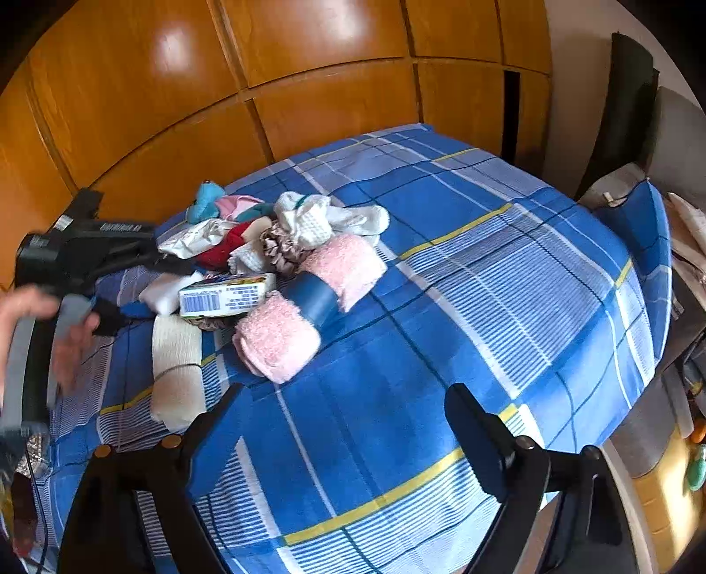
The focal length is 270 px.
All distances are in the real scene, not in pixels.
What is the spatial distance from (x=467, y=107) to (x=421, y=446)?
33.10 inches

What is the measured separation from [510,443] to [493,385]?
100 mm

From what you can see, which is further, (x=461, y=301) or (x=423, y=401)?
(x=461, y=301)

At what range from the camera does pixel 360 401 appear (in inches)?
6.54

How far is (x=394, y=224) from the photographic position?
275 millimetres

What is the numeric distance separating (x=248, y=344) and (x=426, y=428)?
12.3 centimetres

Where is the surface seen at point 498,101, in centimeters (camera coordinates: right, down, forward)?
(48.6, -66.2, 57.4)

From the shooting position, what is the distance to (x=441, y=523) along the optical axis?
115mm

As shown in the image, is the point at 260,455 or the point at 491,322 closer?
the point at 260,455

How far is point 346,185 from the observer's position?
13.68 inches

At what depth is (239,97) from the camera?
362 mm

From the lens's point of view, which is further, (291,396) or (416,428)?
(291,396)

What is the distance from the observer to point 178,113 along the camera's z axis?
0.324 metres

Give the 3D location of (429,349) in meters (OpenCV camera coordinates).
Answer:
(0.056, 0.028, 0.178)

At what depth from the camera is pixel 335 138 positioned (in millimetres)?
508

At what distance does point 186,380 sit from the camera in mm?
174

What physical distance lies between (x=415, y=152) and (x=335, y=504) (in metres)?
0.470
